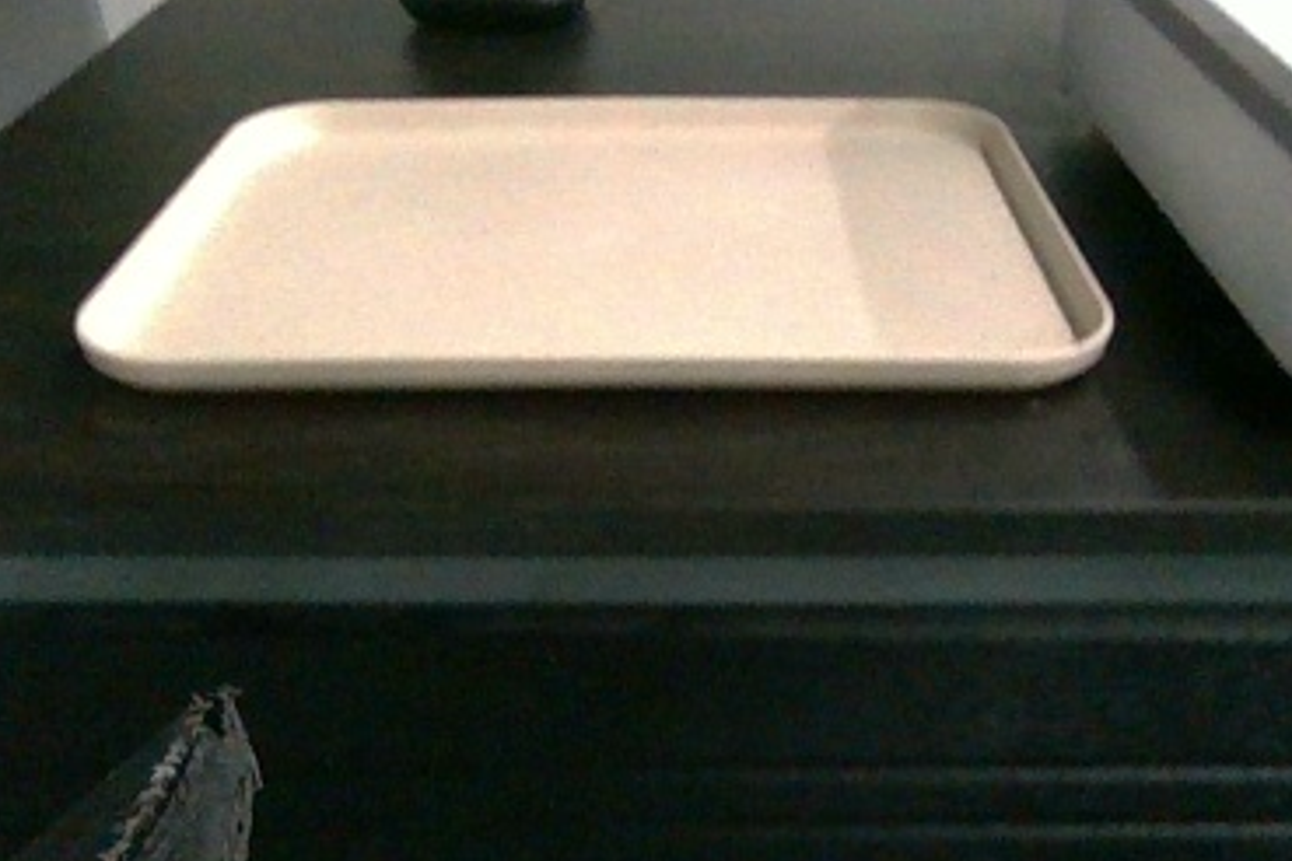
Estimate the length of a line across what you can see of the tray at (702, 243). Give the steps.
Real size ≈ 30.3 cm
Edges: (134, 243), (1073, 243)
Size in pixels = 1073 - 134 = 939 px
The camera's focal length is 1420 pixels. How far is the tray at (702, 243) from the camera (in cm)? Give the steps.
Depth = focal length * real size / size in pixels = 1420 * 30.3 / 939 = 45.8 cm
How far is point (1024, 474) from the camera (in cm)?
35.9
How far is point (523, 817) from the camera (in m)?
0.391
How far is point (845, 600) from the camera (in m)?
0.364
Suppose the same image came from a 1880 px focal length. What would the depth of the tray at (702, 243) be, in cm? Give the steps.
Depth = focal length * real size / size in pixels = 1880 * 30.3 / 939 = 60.7 cm
